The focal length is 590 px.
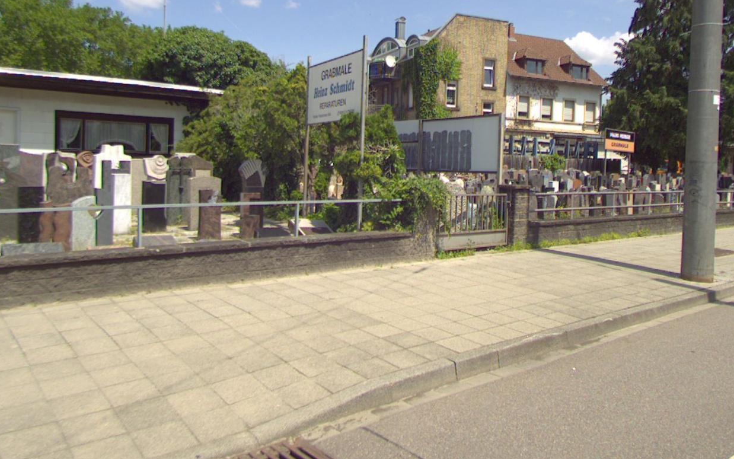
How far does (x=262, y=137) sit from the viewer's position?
10.6 metres

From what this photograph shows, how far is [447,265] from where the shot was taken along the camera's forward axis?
26.0ft

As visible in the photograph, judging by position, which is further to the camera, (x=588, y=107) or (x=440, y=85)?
(x=588, y=107)

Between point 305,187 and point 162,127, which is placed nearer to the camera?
point 305,187

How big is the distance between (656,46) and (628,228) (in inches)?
914

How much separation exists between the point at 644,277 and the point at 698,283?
0.63 m

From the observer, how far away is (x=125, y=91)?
15.3m

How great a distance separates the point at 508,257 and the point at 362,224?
91.7 inches

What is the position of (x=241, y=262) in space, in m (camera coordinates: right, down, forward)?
(-1.40, 0.35, 6.61)

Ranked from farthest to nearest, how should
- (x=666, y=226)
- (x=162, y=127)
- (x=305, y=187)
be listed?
(x=162, y=127) > (x=666, y=226) > (x=305, y=187)

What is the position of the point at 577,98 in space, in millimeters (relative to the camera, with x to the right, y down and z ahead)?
(16875, -10088, 46425)

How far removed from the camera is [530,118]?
1760 inches

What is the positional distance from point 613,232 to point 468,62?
32961 millimetres

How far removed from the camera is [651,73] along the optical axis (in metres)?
31.4

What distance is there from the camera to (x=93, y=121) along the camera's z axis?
15.8 meters

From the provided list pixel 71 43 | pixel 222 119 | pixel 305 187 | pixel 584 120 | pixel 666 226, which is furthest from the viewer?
pixel 71 43

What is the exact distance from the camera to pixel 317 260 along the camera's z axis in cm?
724

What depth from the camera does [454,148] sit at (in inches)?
429

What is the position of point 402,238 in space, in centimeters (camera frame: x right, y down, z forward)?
(50, 11, 812)

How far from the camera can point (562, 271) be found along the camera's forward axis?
7951 mm

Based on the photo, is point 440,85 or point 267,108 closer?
point 267,108

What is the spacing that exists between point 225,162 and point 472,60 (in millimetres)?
31019

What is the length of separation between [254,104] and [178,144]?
4239 mm
